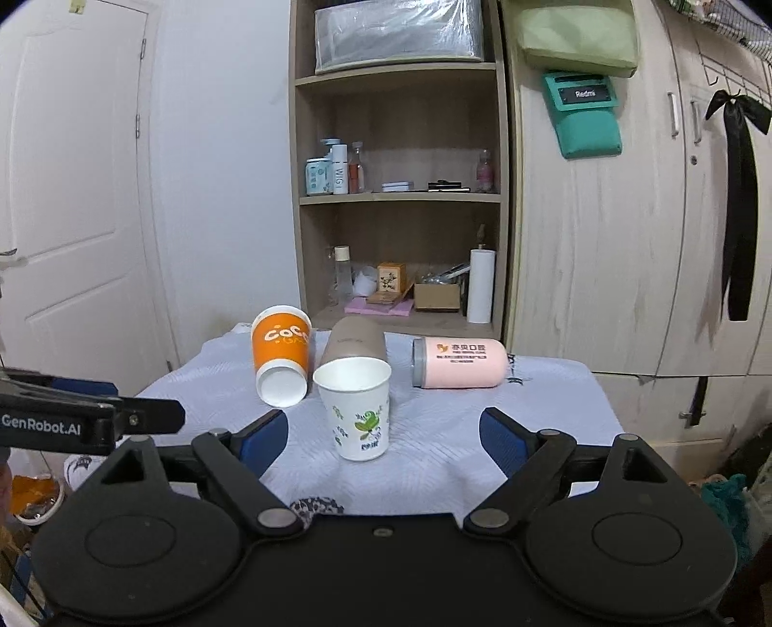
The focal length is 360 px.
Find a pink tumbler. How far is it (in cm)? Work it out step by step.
Location: (461, 362)
Opposite edges: (460, 338), (460, 388)
Apparent size = 388 - 338 = 50 px
Real size ≈ 6.0 cm
Depth = focal length · real size / apparent size = 360 · 6.0 / 50 = 43.2 cm
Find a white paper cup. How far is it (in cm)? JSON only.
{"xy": [358, 410], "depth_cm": 29.1}
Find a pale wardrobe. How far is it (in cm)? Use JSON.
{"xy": [603, 240], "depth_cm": 59.9}
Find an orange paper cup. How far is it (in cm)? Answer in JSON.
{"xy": [282, 354], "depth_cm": 40.2}
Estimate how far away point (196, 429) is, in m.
0.354
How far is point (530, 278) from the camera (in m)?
0.669
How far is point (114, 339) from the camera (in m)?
1.125
